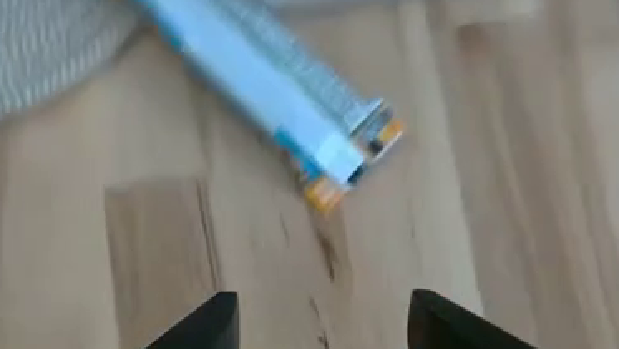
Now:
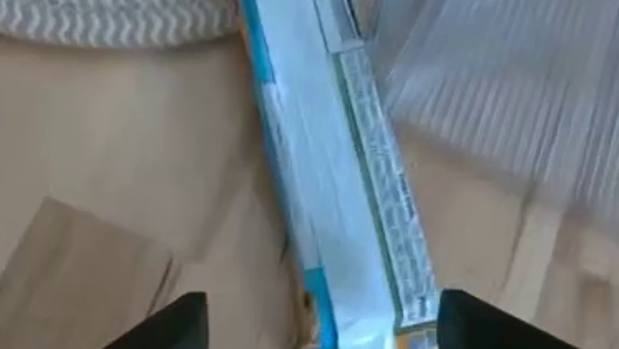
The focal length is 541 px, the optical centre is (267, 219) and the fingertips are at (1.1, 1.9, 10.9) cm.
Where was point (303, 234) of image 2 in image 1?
[260, 114]
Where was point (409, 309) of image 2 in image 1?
[348, 118]
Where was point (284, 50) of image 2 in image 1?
[179, 14]
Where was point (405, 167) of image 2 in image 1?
[300, 33]
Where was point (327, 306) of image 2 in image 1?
[297, 149]
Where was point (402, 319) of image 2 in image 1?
[348, 127]
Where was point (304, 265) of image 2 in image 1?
[271, 133]
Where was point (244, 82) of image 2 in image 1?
[169, 50]
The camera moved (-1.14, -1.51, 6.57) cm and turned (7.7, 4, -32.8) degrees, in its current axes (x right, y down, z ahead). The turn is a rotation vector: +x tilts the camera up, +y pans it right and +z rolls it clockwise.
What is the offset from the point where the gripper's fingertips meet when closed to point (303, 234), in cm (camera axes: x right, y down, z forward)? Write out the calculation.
In image 1: (260, 114)
Lens distortion: small
Corrected for the turn = (260, 114) rotated by (-7.7, -4, 32.8) degrees = (262, 186)
Disparity in y = 186 − 234 = -48 px
Pixels from centre = 186 − 219 = -33 px
Depth = (focal length × move down − pixels from centre × move ahead) ÷ disparity = (541 × (-1.51) − (-33) × 6.57) ÷ (-48) = (-816.91 − (-216.81)) ÷ (-48) = -600.1 ÷ (-48) = 12.5 cm
Right of the camera = (x − centre x) × depth ÷ focal length = (303 − 267) × 12.5 ÷ 541 = 0.8 cm
Down from the camera = (y − centre y) × depth ÷ focal length = (234 − 219) × 12.5 ÷ 541 = 0.3 cm
Offset = (right, down, depth) − fingertips = (0.8, 0.3, 12.5) − (1.1, 1.9, 10.9) = (-0.3, -1.6, 1.6) cm
Is that point where the fingertips would close? no
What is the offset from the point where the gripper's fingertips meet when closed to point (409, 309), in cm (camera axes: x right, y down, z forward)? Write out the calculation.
In image 1: (348, 118)
Lens distortion: small
Corrected for the turn = (348, 118) rotated by (-7.7, -4, 32.8) degrees = (332, 237)
Disparity in x = 332 − 409 = -77 px
Pixels from centre = 332 − 267 = 65 px
Depth = (focal length × move right − pixels from centre × move ahead) ÷ disparity = (541 × (-1.14) − 65 × 6.57) ÷ (-77) = (-616.74 − 427.05) ÷ (-77) = -1043.79 ÷ (-77) = 13.6 cm
Right of the camera = (x − centre x) × depth ÷ focal length = (409 − 267) × 13.6 ÷ 541 = 3.6 cm
Down from the camera = (y − centre y) × depth ÷ focal length = (309 − 219) × 13.6 ÷ 541 = 2.3 cm
Offset = (right, down, depth) − fingertips = (3.6, 2.3, 13.6) − (1.1, 1.9, 10.9) = (2.5, 0.4, 2.7) cm
Is that point where the fingertips would close? no
